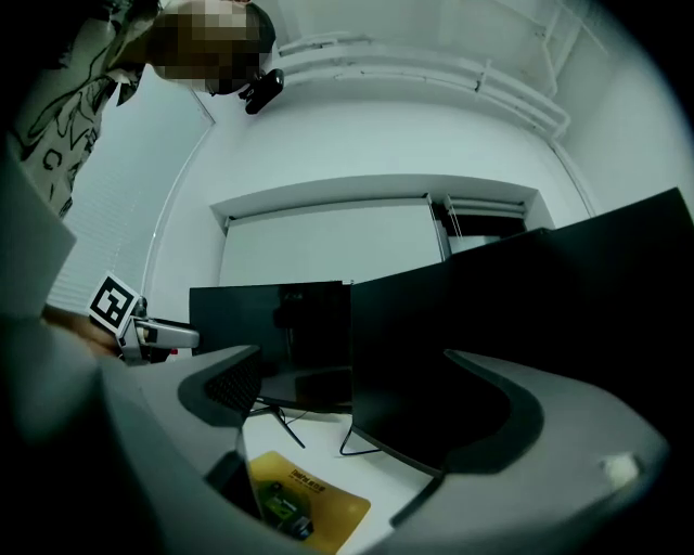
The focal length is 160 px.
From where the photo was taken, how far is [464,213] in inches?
32.88

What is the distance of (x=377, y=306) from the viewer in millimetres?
277

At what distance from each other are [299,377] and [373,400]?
23.4cm

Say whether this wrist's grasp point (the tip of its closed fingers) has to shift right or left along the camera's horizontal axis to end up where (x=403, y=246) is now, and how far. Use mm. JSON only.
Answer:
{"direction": "right", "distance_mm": 289}

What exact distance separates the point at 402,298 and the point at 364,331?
0.102m

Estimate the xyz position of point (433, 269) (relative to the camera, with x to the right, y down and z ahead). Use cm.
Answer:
(11.5, -0.6, 20.4)

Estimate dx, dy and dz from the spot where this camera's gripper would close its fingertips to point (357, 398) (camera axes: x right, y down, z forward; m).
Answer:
(0.027, 0.194, 0.172)

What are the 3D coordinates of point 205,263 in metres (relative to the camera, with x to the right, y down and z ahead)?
(-0.840, -0.058, 0.795)

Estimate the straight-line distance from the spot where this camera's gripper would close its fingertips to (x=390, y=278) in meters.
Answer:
0.181

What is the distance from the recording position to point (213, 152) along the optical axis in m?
0.755

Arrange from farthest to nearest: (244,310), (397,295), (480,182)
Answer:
(480,182)
(244,310)
(397,295)

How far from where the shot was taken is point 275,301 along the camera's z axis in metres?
0.429

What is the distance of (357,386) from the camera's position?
0.937ft

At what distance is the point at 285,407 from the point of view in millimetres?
476

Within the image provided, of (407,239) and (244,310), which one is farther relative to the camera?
(407,239)

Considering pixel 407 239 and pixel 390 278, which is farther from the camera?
pixel 407 239

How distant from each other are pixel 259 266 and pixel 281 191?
1.377 feet

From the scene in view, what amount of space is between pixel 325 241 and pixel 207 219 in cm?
76.5

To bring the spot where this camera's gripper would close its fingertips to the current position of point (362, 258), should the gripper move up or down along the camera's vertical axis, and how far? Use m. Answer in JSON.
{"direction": "up", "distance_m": 0.127}

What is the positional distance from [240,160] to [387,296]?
4.337 ft

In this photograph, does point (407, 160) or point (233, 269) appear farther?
point (233, 269)

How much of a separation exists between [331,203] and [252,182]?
48.6 centimetres

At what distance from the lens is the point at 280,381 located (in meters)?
0.394

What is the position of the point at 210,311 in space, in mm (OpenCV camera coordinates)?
(-453, 126, 447)

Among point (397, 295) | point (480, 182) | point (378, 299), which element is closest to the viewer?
point (397, 295)

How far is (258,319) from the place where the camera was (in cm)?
42.5

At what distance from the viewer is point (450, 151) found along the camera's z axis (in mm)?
748
